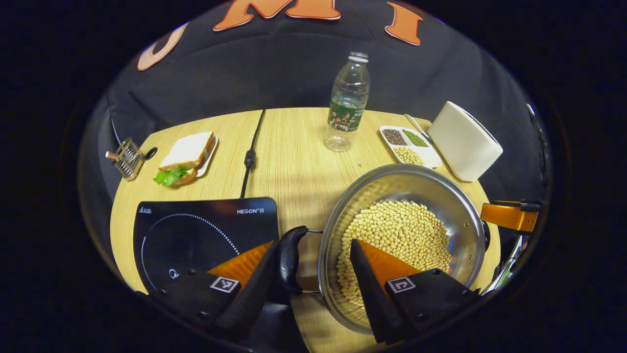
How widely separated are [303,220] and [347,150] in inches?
7.62

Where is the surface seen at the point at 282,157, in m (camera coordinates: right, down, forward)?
(-0.059, -0.045, 0.296)

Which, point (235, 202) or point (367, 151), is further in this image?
point (367, 151)

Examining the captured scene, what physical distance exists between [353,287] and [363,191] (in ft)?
0.463

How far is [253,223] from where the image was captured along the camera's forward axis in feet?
0.559

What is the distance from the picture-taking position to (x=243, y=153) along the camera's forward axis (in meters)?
0.294

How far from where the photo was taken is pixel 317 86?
0.394 metres

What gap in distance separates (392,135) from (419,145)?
0.294 ft

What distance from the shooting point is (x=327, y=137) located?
31.2cm

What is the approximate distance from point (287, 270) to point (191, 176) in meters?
0.250

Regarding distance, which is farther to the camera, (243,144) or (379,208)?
(243,144)

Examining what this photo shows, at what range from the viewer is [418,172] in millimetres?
197

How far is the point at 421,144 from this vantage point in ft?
1.205

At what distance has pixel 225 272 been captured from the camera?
0.075 meters

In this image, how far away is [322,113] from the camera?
43.1 centimetres

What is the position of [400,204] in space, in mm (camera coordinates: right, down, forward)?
(146, 50, 227)

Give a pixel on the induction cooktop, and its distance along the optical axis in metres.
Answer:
(196, 225), 0.153 metres
